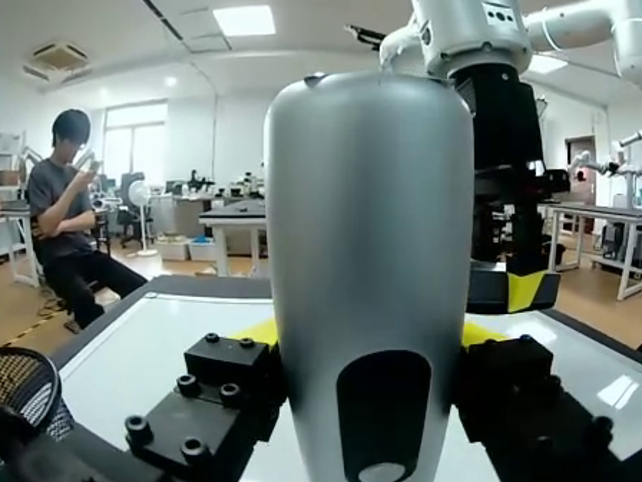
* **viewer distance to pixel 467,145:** 69 mm.
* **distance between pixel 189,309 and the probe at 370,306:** 406 mm.
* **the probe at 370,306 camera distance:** 69 mm.
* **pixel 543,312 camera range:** 338 mm.
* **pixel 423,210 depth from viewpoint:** 66 mm.
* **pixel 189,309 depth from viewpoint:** 409 mm.
